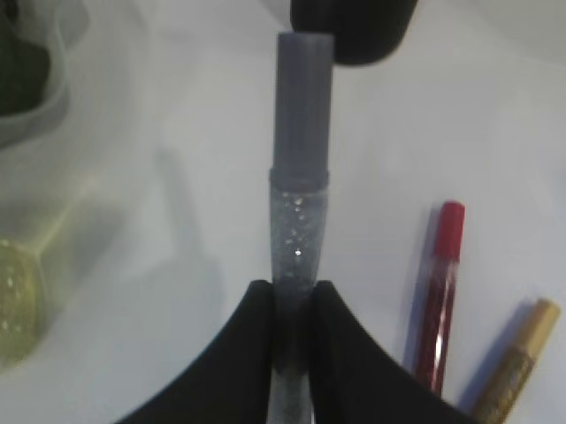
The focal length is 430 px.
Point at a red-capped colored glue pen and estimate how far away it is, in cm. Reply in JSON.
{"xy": [435, 333], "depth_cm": 21.1}
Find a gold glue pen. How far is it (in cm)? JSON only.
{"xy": [496, 401], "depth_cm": 20.2}
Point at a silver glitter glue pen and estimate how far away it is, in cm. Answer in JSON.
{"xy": [305, 55], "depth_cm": 9.1}
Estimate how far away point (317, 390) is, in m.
0.101
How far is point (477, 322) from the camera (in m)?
0.221
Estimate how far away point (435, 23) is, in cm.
28.9
